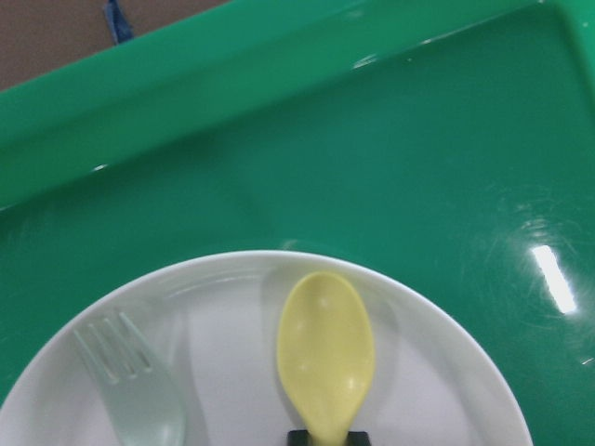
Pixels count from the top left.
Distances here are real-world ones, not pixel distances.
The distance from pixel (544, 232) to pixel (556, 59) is 6.5 centimetres.
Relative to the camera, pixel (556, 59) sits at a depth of 16.0 centimetres.
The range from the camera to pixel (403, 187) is 16.0 centimetres.
